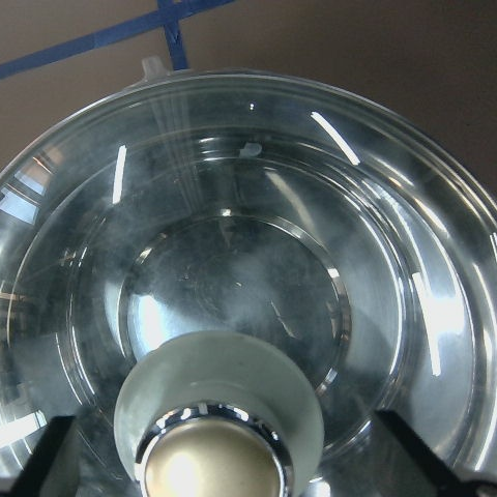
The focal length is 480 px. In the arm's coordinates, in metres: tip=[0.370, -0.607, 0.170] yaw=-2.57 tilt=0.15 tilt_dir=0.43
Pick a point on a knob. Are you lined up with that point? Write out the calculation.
Knob: pixel (211, 468)
Going straight down, the gripper lands at: (220, 425)
Gap right in the image: about 0.001 m
Gap up in the image: about 0.001 m
Image right, in the arm's axes = (cos(yaw), sin(yaw)) = (cos(-2.57), sin(-2.57)) = (-0.841, -0.541)
Image up, in the arm's axes = (-sin(yaw), cos(yaw)) = (0.541, -0.841)
Move = gap right * image right + gap up * image up = 0.001 * (-0.841, -0.541) + 0.001 * (0.541, -0.841) = (0.000, -0.001) m
Goal = tip + move = (0.370, -0.607) + (0.000, -0.001) = (0.370, -0.608) m
Distance to move = sqrt(0.000^2 + (-0.001)^2) = 0.001 m
Lined up (within 0.02 m)? 0.001 < 0.02, so yes
